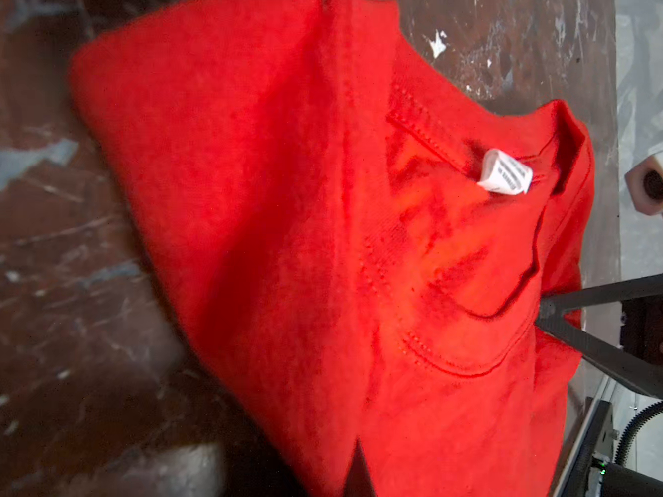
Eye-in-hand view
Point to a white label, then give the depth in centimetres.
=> <505, 173>, 15.9 centimetres
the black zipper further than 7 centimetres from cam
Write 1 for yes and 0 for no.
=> not found
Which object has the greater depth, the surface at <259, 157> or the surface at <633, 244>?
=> the surface at <633, 244>
